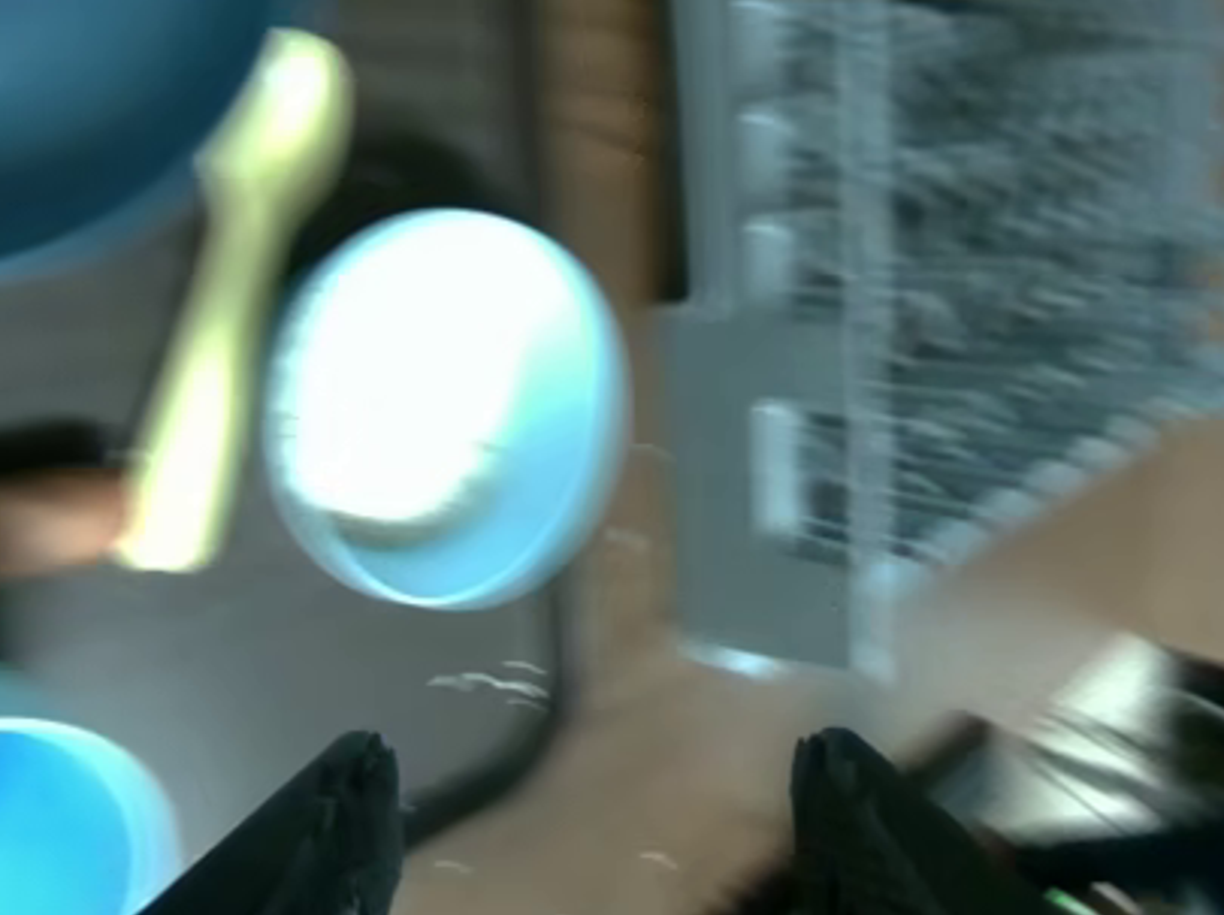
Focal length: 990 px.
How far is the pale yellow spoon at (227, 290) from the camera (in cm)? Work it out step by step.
Real size ≈ 16.2 cm
Edge pixels: (141, 568), (308, 35)
Size in the image = √((308 − 141)² + (568 − 35)²) = 559 px
Distance = focal length × real size / size in the image = 990 × 16.2 / 559 = 28.7 cm
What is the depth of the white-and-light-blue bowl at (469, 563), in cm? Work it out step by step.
Real size ≈ 12.1 cm
Edge pixels: (445, 209), (445, 608)
Size in the image = 608 − 209 = 399 px
Distance = focal length × real size / size in the image = 990 × 12.1 / 399 = 30.0 cm
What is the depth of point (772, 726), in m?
0.517
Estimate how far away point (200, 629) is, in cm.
30.0
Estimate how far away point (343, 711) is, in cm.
33.9
